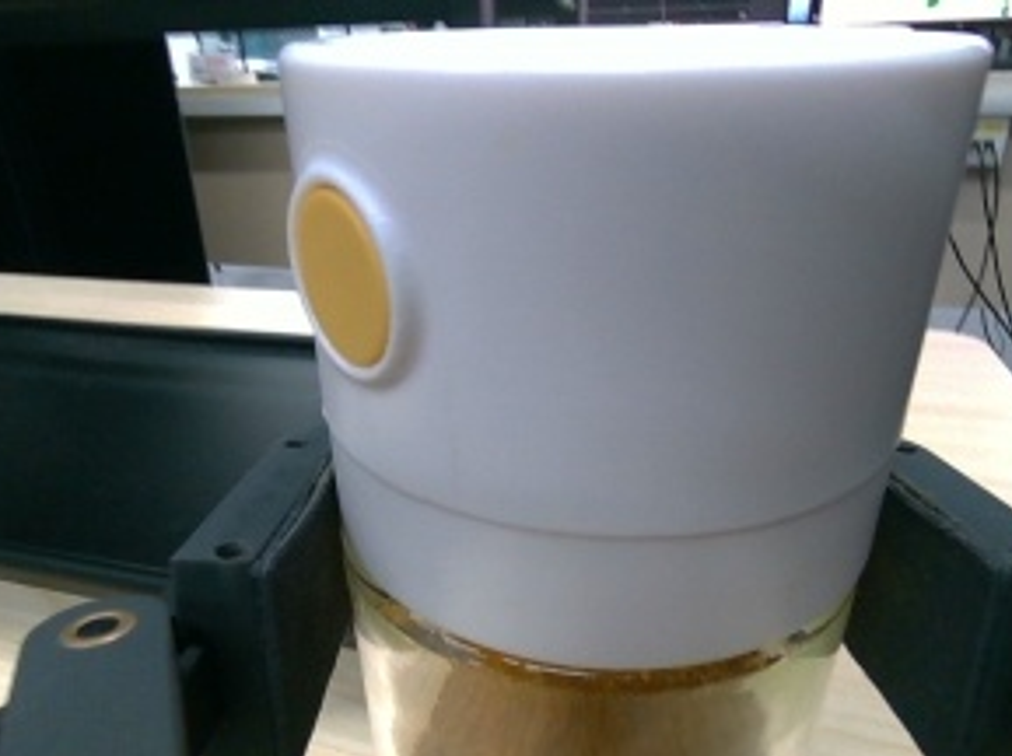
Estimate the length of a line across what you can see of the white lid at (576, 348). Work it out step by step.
Actual span: about 5.1 cm
Opposite edges: (320, 348), (915, 348)
Apparent span = 915 - 320 = 595 px
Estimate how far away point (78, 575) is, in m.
0.241
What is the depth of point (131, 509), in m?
0.278
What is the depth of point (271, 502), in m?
0.080
